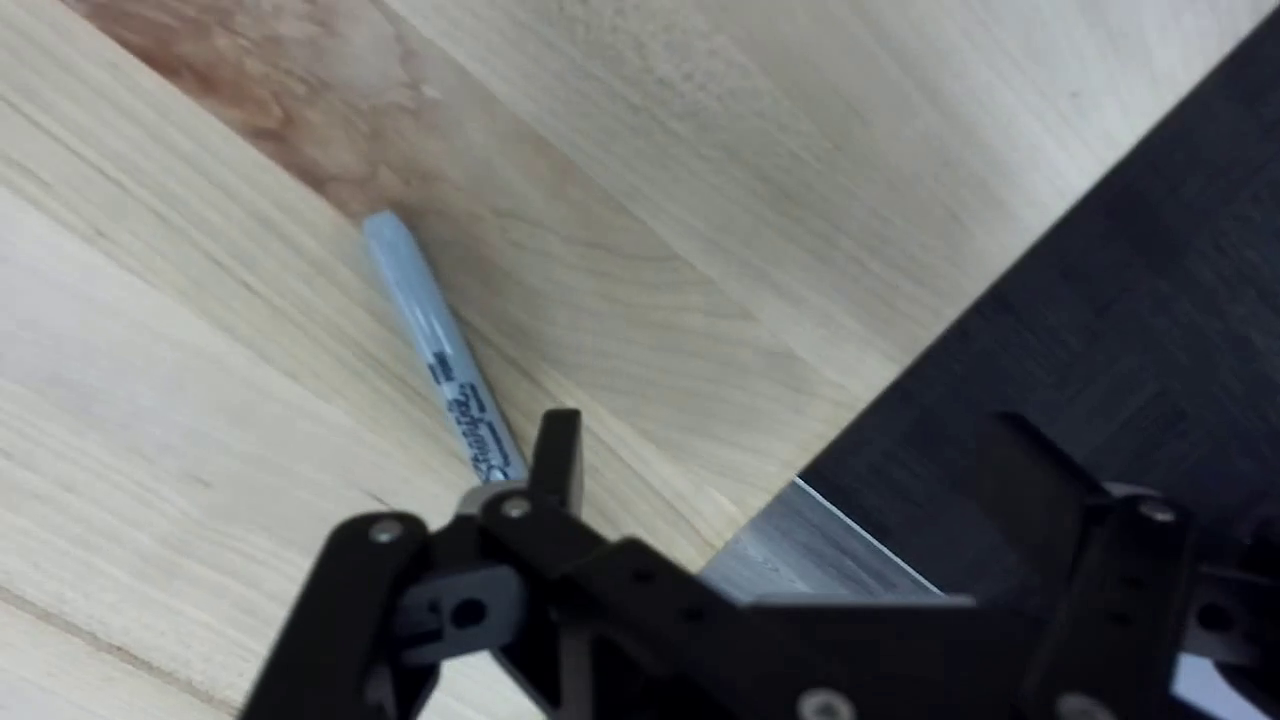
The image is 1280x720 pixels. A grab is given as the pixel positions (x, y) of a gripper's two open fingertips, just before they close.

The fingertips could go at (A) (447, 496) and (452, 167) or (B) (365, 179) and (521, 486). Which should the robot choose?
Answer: B

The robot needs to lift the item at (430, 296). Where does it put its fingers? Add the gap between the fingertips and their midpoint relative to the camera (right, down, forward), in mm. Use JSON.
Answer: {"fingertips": [[385, 369], [512, 323]], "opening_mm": 33, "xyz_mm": [-47, -4, 176]}

